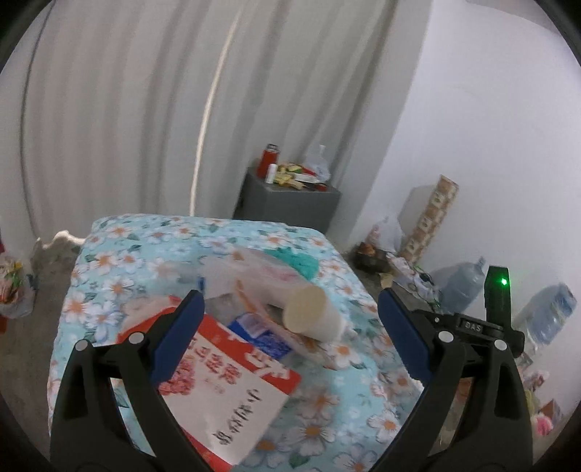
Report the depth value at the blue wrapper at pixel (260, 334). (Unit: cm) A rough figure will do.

~25 cm.

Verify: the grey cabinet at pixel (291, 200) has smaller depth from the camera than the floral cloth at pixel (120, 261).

Nope.

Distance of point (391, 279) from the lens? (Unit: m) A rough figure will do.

~1.35 m.

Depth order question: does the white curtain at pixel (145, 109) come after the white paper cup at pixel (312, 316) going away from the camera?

Yep.

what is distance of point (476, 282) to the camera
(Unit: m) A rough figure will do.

~1.06 m.

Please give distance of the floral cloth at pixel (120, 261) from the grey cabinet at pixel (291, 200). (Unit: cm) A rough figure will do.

~91 cm.

